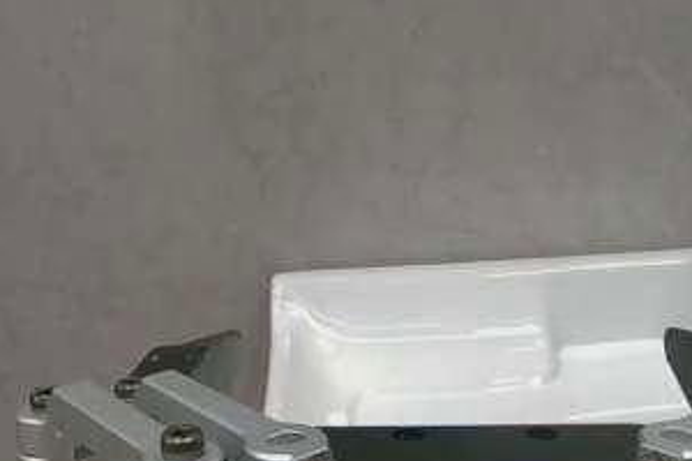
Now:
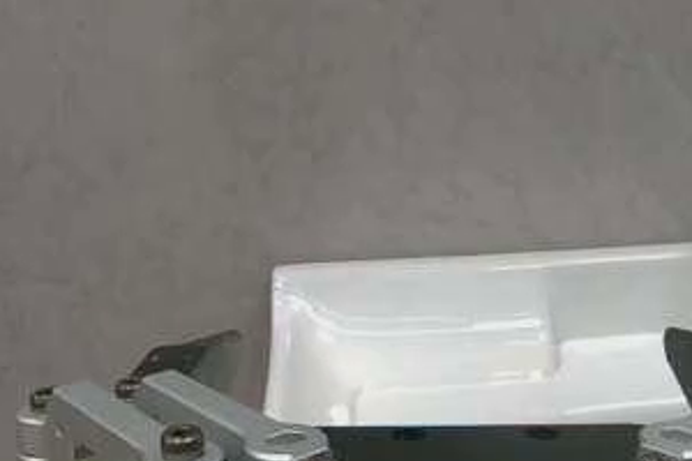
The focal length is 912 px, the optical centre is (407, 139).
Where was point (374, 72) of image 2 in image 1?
[372, 79]
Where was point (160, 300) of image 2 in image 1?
[158, 308]
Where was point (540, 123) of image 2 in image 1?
[538, 129]
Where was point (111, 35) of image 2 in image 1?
[109, 43]
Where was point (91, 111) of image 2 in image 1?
[89, 119]
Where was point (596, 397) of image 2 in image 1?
[594, 404]
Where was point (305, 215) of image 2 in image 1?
[303, 222]
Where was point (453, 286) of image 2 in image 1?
[451, 293]
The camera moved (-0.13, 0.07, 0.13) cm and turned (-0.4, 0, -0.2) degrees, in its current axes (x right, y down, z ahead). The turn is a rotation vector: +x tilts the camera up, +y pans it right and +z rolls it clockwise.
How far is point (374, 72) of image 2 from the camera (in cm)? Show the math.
Same point in image 1: (372, 79)
Lens distortion: small
Without the rotation = (372, 79) rotated by (0.4, 0, 0.2) degrees = (372, 72)
Parallax in x = 372 - 374 = -2 px, too small to triangulate
Estimated depth: about 68.6 cm
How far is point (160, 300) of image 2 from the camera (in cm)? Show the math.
Same point in image 1: (158, 308)
Lens distortion: small
Without the rotation = (158, 308) rotated by (0.4, 0, 0.2) degrees = (158, 301)
Parallax in x = 158 - 160 = -2 px, too small to triangulate
Estimated depth: about 71.1 cm
